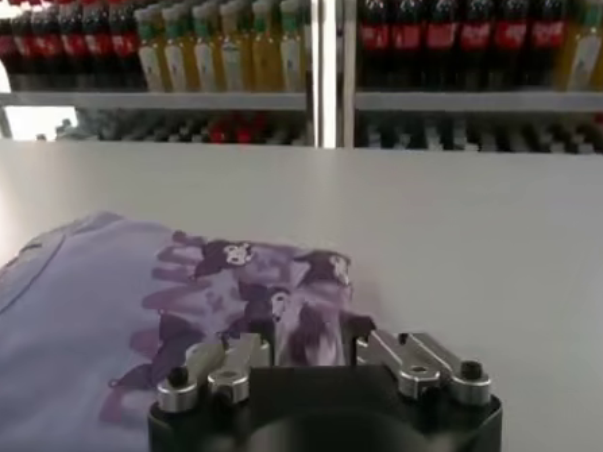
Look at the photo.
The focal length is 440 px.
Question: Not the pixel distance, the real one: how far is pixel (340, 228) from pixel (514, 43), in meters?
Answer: 0.776 m

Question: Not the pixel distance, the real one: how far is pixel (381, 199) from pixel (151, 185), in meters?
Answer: 0.254 m

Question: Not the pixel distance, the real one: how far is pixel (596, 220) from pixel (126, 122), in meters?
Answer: 1.318 m

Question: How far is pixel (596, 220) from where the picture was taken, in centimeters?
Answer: 39.5 cm

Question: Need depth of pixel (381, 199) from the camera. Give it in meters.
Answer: 0.444 m

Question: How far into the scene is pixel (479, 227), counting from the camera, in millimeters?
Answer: 395 mm

